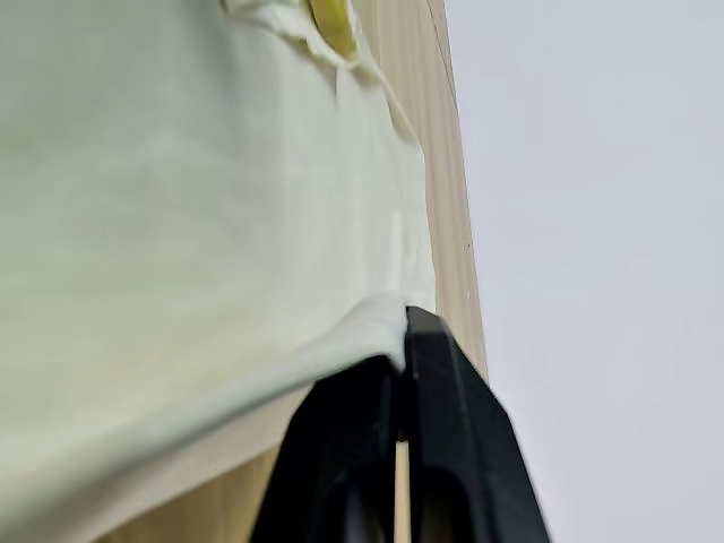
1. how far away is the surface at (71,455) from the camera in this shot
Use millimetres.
100 mm.
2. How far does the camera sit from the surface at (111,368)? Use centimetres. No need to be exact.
12 cm from the camera.
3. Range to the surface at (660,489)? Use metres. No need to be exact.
Around 0.51 m.
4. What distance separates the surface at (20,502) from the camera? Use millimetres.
I'd estimate 88 mm.
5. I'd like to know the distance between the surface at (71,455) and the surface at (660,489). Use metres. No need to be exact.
approx 0.72 m
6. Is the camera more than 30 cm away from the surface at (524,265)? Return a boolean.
true
